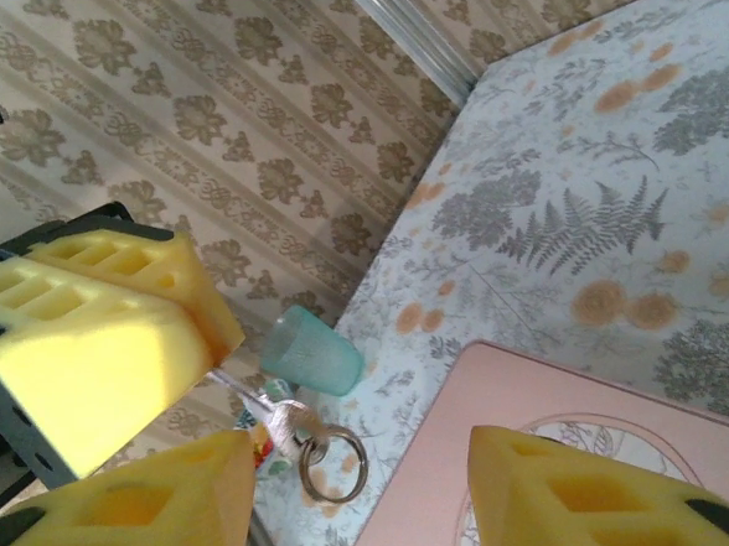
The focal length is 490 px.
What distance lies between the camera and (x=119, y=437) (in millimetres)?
96

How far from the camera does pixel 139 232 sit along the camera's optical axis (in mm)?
129

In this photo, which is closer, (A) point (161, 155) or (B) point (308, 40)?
(A) point (161, 155)

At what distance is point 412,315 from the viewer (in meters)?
0.537

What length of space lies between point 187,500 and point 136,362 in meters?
0.036

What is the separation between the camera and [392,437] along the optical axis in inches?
17.74

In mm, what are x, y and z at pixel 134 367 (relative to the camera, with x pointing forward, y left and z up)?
(93, 45, -18)

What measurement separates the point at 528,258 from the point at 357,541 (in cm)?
28.1

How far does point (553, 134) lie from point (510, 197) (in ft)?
0.276

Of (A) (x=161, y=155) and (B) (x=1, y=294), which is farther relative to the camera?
(A) (x=161, y=155)

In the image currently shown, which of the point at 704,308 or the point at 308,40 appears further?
the point at 308,40

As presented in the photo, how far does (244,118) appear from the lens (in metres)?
0.664

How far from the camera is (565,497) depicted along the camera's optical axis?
73mm

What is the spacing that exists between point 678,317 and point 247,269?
521mm

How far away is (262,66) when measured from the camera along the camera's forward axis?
670mm

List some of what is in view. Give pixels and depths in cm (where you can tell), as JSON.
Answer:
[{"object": "key", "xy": [280, 420]}, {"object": "cup", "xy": [313, 353], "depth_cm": 50.4}]

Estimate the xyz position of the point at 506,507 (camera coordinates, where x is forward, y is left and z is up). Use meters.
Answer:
(0.074, -0.022, -0.036)

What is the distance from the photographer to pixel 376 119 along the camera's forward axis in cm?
75.9
